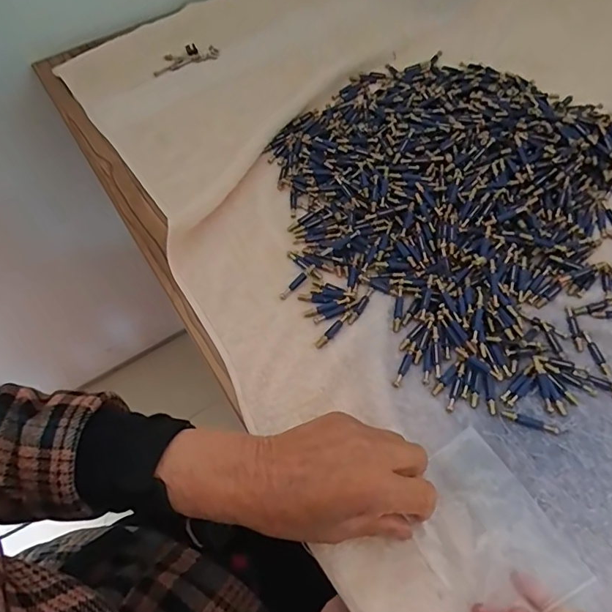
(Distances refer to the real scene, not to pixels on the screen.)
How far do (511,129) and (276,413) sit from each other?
1.165ft

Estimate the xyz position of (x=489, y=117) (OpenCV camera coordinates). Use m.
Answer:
(0.185, -0.190, 0.486)

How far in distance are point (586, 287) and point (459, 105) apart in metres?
0.225

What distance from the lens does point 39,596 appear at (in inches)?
9.92

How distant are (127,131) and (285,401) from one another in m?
0.367

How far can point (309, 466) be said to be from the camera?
0.932 feet

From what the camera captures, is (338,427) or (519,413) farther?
(519,413)

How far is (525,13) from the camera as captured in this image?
24.00 inches

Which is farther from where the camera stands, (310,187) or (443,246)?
(310,187)

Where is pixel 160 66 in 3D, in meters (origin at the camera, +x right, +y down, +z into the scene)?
(-0.174, -0.286, 0.576)

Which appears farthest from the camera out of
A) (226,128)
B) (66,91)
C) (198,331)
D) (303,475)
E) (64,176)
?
(64,176)

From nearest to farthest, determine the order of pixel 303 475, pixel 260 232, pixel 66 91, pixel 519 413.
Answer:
pixel 303 475, pixel 519 413, pixel 260 232, pixel 66 91

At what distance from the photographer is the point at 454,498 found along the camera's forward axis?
1.064 feet

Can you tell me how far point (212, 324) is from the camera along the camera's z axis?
1.305 feet

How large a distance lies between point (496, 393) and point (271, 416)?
170mm

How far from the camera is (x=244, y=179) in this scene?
0.474m

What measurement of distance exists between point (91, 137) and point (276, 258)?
27.2cm

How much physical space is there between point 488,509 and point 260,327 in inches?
8.32

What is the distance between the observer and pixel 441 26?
59.2 centimetres

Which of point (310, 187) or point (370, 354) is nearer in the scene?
point (370, 354)

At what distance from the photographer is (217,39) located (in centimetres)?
61.8

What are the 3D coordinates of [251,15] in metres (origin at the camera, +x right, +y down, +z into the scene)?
(-0.073, -0.387, 0.642)

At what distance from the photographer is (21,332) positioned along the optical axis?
0.985 metres
